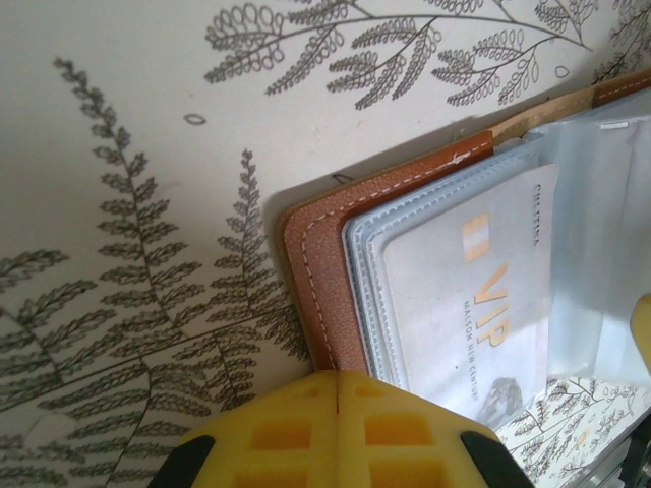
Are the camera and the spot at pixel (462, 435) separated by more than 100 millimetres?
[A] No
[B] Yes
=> [A]
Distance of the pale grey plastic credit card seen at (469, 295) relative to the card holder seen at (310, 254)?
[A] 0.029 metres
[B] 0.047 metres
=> [B]
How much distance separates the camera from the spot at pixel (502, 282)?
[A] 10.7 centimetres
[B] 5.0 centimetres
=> [A]
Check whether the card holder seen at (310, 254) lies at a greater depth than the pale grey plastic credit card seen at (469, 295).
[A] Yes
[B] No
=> [B]
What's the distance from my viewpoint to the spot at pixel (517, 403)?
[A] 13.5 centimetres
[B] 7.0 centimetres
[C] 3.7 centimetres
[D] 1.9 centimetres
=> [A]
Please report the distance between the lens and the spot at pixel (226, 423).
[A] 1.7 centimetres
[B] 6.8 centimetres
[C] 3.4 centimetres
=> [B]
